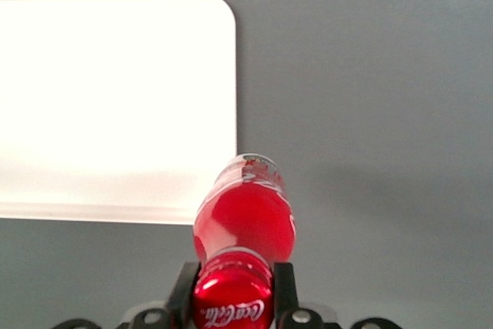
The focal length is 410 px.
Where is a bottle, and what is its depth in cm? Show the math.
Location: (244, 226)
Opposite edges: (195, 250), (291, 251)
Size in pixels = √((291 − 195)² + (251 − 250)²) = 96 px
Actual size ≈ 4.3 cm
Distance = focal length × actual size / size in pixels = 410 × 4.3 / 96 = 18.4 cm
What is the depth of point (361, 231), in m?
0.497
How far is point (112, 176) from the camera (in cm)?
49.8
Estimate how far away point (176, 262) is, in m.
0.521
